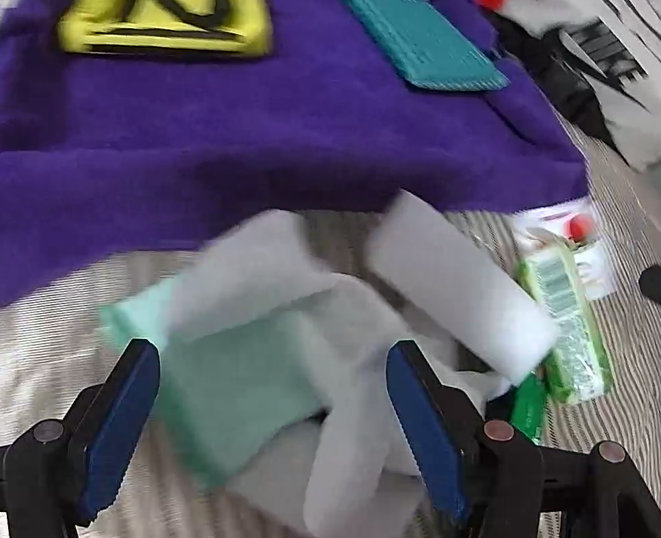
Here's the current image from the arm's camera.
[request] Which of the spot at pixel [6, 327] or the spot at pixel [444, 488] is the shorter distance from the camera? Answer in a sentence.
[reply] From the camera's viewpoint, the closer of the spot at pixel [6, 327] and the spot at pixel [444, 488] is the spot at pixel [444, 488].
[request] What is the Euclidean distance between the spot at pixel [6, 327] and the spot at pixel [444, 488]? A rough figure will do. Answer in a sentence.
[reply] From the spot at pixel [6, 327] to the spot at pixel [444, 488] it is 14 centimeters.
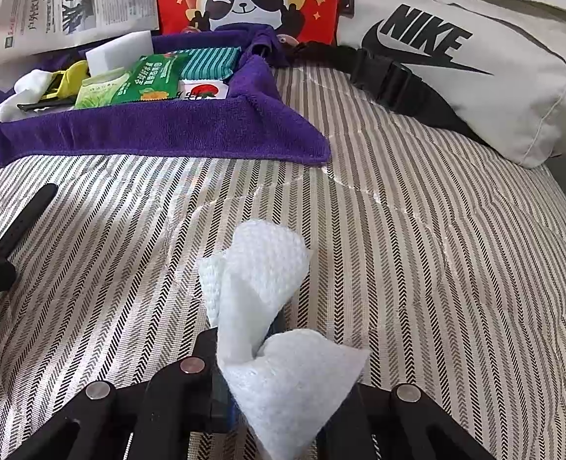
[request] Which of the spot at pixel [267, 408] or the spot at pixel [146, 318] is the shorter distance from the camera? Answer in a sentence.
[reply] From the camera's viewpoint, the closer of the spot at pixel [267, 408] and the spot at pixel [146, 318] is the spot at pixel [267, 408].
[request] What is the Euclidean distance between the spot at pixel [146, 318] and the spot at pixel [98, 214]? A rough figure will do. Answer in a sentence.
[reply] From the spot at pixel [146, 318] to the spot at pixel [98, 214] it is 8 centimeters.
